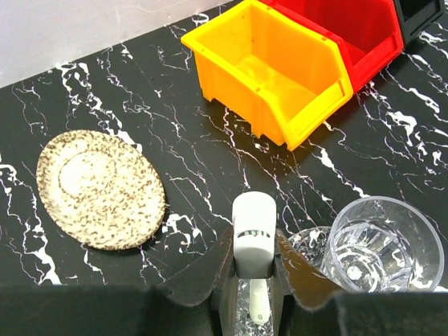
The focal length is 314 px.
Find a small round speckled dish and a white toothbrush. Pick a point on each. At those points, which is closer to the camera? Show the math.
Small round speckled dish: pixel (100, 189), depth ≈ 35.2 cm
White toothbrush: pixel (254, 229), depth ≈ 10.1 cm
Comparison: 10.1 < 35.2
Answer: white toothbrush
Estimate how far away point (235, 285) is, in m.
0.122
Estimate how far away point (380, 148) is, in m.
0.386
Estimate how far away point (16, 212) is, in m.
0.343
